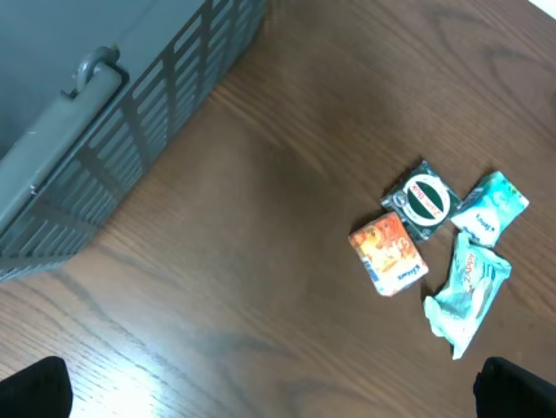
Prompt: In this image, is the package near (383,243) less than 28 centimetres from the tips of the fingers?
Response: no

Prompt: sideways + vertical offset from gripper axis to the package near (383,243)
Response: 11.7 centimetres to the right, 12.7 centimetres down

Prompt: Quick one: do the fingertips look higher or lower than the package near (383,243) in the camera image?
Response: lower

